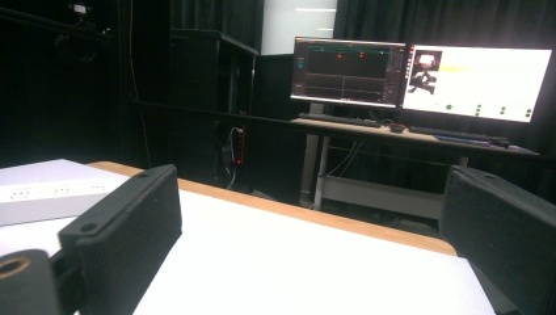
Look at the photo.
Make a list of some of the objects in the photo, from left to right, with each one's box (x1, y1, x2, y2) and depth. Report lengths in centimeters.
white power strip: [0, 178, 123, 203], 40.1 cm
desk: [135, 180, 494, 315], 34.5 cm
black cabinet: [168, 29, 258, 189], 172.1 cm
desk: [290, 118, 556, 169], 110.3 cm
computer monitor: [291, 37, 407, 108], 172.0 cm
desk: [292, 118, 538, 219], 172.6 cm
black keyboard: [298, 113, 382, 127], 164.8 cm
black computer mouse: [389, 123, 405, 133], 139.5 cm
computer monitor: [401, 45, 551, 122], 144.5 cm
black keyboard: [409, 126, 509, 143], 143.3 cm
black computer mouse: [489, 136, 510, 148], 121.4 cm

